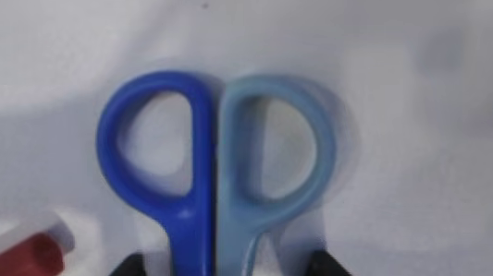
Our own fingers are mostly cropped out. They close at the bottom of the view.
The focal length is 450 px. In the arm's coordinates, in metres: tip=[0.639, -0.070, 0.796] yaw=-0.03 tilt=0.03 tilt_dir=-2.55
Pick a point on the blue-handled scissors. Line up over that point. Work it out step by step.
Blue-handled scissors: at (215, 189)
Where the gripper would land: (223, 266)
Offset right in the picture ≈ -0.003 m
Offset up in the picture ≈ 0.026 m
Picture right, in the arm's axes = (cos(yaw), sin(yaw)) = (cos(-0.03), sin(-0.03)) = (1.000, -0.030)
Picture up, in the arm's axes = (-sin(yaw), cos(yaw)) = (0.030, 1.000)
Move = offset right × picture right + offset up × picture up = -0.003 × (1.000, -0.030) + 0.026 × (0.030, 1.000) = (-0.002, 0.026) m
Target = tip + move = (0.639, -0.070) + (-0.002, 0.026) = (0.637, -0.044) m
Length of the move = √((-0.002)² + 0.026²) = 0.026 m
Lined up before moving (within 0.02 m)? 0.026 ≥ 0.02, so no
